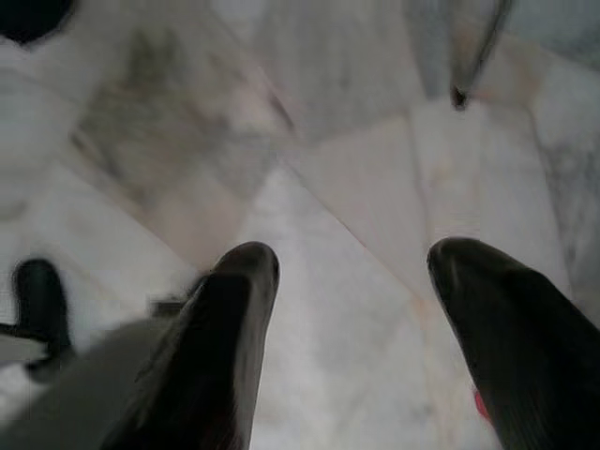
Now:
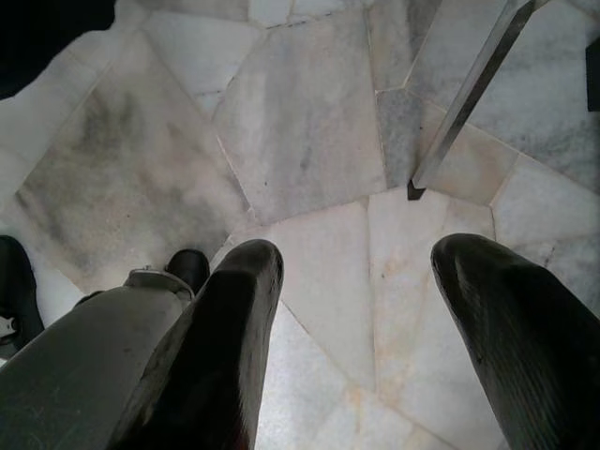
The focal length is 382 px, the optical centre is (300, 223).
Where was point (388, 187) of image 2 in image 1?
[428, 99]
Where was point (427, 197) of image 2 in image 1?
[468, 105]
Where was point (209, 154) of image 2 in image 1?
[251, 80]
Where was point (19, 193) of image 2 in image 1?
[73, 135]
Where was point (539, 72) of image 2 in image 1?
out of view
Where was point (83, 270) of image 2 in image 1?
[142, 204]
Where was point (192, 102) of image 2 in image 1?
[230, 32]
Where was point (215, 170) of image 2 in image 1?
[258, 95]
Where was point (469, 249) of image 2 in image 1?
on the gripper
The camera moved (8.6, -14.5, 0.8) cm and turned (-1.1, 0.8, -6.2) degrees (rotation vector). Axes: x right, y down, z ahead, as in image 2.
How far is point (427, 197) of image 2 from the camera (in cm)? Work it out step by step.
Same point in image 1: (468, 105)
Lens distortion: small
With the camera's turn undone = (468, 105) rotated by (1.1, -0.8, 6.2) degrees = (475, 116)
Shift in y = 116 - 197 = -81 px
Pixels from centre = 116 - 223 = -107 px
Depth = (focal length * move down - pixels from centre * move ahead) / shift = (382 * (-14.5) - (-107) * 0.8) / (-81) = (-5539 - (-85.6)) / (-81) = -5453.4 / (-81) = 67.3 cm
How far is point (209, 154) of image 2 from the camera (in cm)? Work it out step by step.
Same point in image 1: (251, 80)
Lens distortion: small
With the camera's turn undone = (251, 80) rotated by (1.1, -0.8, 6.2) degrees = (261, 67)
Shift in y = 67 - 154 = -87 px
Pixels from centre = 67 - 223 = -156 px
Depth = (focal length * move down - pixels from centre * move ahead) / shift = (382 * (-14.5) - (-156) * 0.8) / (-87) = (-5539 - (-124.8)) / (-87) = -5414.2 / (-87) = 62.2 cm
